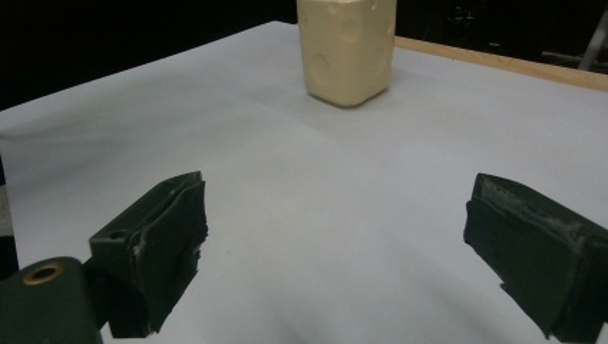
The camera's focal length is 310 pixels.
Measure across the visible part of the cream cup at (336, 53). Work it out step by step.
Physical size ≈ 9.7 cm
Edge pixels: (301, 53), (392, 53)
Size in pixels = 392 - 301 = 91 px
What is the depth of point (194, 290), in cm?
19.3
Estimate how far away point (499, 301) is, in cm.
16.9
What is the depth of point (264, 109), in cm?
36.1
